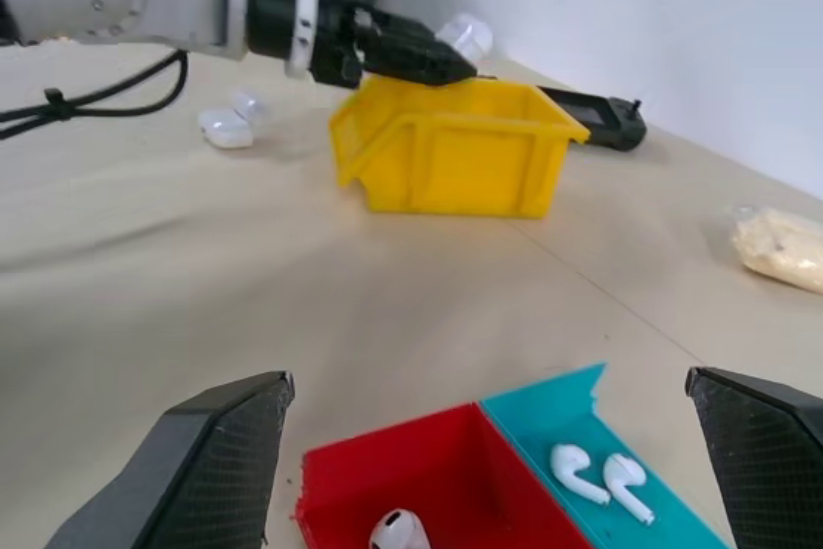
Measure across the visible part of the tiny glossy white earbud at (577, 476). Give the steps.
Actual size ≈ 2.7 cm
Endpoints: (560, 445), (590, 499)
Size in the image = √((590 - 560)² + (499 - 445)²) = 62 px
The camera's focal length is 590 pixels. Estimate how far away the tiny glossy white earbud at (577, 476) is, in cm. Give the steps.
Distance = focal length × actual size / size in the image = 590 × 2.7 / 62 = 25.7 cm
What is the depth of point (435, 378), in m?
0.307
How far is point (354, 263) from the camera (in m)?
0.380
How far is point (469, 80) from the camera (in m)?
0.506
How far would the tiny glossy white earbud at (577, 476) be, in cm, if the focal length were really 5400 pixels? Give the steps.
Distance = focal length × actual size / size in the image = 5400 × 2.7 / 62 = 235.2 cm
